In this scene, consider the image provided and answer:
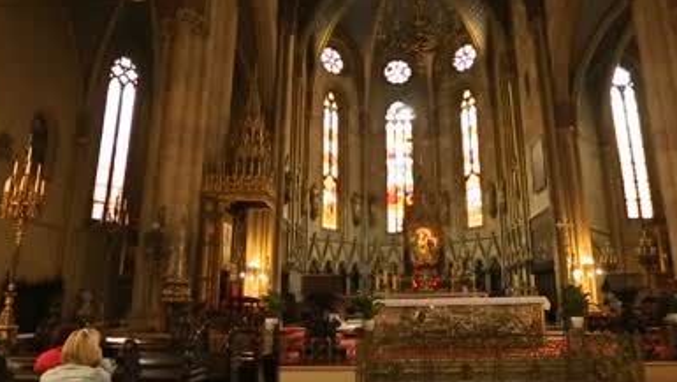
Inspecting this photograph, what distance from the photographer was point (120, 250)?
728 inches

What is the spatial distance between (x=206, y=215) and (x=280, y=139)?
7719 mm

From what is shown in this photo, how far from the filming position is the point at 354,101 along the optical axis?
27661 mm

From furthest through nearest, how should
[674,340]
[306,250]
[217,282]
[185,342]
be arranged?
[306,250] → [217,282] → [674,340] → [185,342]

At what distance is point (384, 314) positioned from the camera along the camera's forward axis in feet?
32.2

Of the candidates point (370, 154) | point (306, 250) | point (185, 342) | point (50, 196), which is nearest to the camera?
point (185, 342)

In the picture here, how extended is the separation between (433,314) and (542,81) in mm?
12126

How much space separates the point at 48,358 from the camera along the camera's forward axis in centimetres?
353

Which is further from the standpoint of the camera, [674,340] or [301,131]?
[301,131]

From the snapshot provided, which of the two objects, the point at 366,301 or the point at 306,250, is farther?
the point at 306,250

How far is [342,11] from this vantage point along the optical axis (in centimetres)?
2512

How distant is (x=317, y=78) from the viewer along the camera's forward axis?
1007 inches

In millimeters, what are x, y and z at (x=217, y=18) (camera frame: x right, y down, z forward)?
(-2736, -3934, 11840)

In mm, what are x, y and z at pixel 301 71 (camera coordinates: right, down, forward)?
(-1560, -5216, 22412)

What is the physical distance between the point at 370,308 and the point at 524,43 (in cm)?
1506

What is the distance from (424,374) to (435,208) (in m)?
7.44

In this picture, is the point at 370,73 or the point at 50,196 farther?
the point at 370,73

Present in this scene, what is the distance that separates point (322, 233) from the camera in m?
24.4

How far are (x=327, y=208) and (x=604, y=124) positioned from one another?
13.2 meters

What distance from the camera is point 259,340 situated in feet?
21.7

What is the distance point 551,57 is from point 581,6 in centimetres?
199

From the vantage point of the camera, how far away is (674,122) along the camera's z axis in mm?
10146

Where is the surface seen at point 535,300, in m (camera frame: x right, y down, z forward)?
(3.69, 2.03, 9.41)
